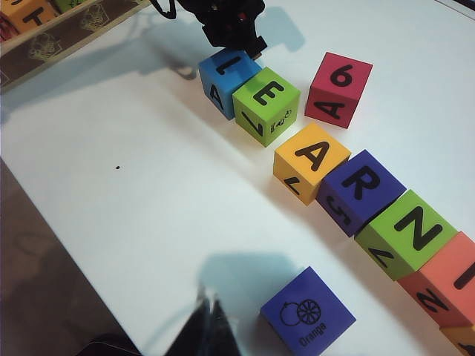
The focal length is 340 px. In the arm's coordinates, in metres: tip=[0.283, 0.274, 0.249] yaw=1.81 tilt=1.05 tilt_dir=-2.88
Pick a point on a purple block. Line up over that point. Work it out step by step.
Purple block: at (307, 314)
Spot straight below the gripper: (243, 343)
Offset right in the picture ≈ 0.050 m
Offset up in the picture ≈ 0.019 m
Picture right, in the arm's axes = (cos(yaw), sin(yaw)) = (cos(1.81), sin(1.81)) = (-0.237, 0.972)
Picture up, in the arm's axes = (-sin(yaw), cos(yaw)) = (-0.972, -0.237)
Move = offset right × picture right + offset up × picture up = 0.050 × (-0.237, 0.972) + 0.019 × (-0.972, -0.237) = (-0.030, 0.044) m
New position = tip + move = (0.283, 0.274) + (-0.030, 0.044) = (0.253, 0.318) m
Distance to move = √((-0.030)² + 0.044²) = 0.053 m
Lined up before moving (within 0.02 m)? 0.053 ≥ 0.02, so no
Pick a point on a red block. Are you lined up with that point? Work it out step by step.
Red block: at (339, 89)
Spot straight below the gripper: (243, 343)
Offset right in the picture ≈ 0.095 m
Offset up in the picture ≈ 0.230 m
Picture right, in the arm's axes = (cos(yaw), sin(yaw)) = (cos(1.81), sin(1.81)) = (-0.237, 0.972)
Picture up, in the arm's axes = (-sin(yaw), cos(yaw)) = (-0.972, -0.237)
Move = offset right × picture right + offset up × picture up = 0.095 × (-0.237, 0.972) + 0.230 × (-0.972, -0.237) = (-0.246, 0.038) m
New position = tip + move = (0.283, 0.274) + (-0.246, 0.038) = (0.037, 0.312) m
Distance to move = √((-0.246)² + 0.038²) = 0.249 m
Lined up (within 0.02 m)? 0.249 ≥ 0.02, so no
